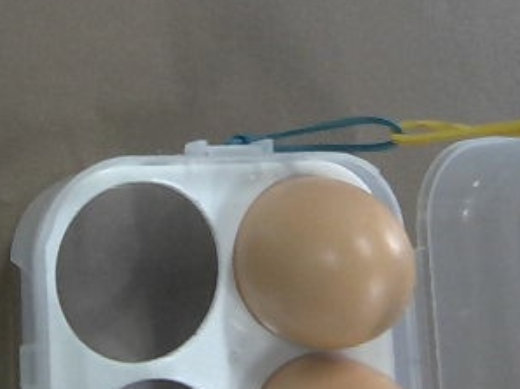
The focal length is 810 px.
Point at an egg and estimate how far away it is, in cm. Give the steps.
Pixel: (323, 257)
Endpoints: (240, 230), (410, 298)
Size in pixels = sqrt((410 - 240)^2 + (298 - 230)^2) = 183 px
Real size ≈ 4.5 cm
Depth = focal length * real size / size in pixels = 810 * 4.5 / 183 = 19.9 cm
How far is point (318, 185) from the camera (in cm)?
20.6
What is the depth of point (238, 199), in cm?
20.9
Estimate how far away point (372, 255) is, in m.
0.193
